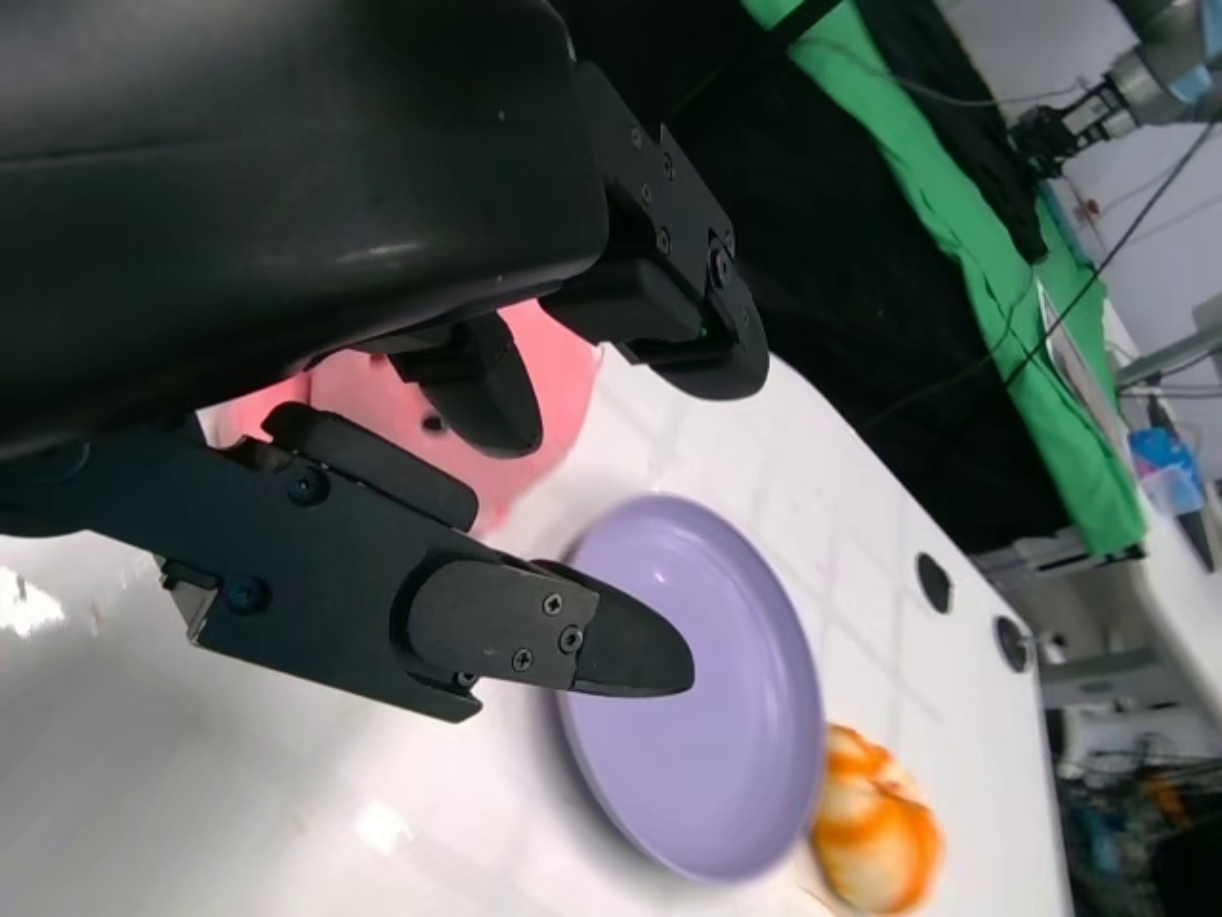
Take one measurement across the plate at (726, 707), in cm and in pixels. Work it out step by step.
Real size: about 20.4 cm
Edges: (691, 501), (691, 877)
Size in pixels = 877 - 501 = 376 px
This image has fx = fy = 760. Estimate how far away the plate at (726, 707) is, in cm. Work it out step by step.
Distance = focal length * real size / size in pixels = 760 * 20.4 / 376 = 41.2 cm
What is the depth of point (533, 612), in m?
0.104
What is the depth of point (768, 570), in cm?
48.5
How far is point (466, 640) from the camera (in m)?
0.099
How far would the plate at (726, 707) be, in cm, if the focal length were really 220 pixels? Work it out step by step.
Distance = focal length * real size / size in pixels = 220 * 20.4 / 376 = 11.9 cm
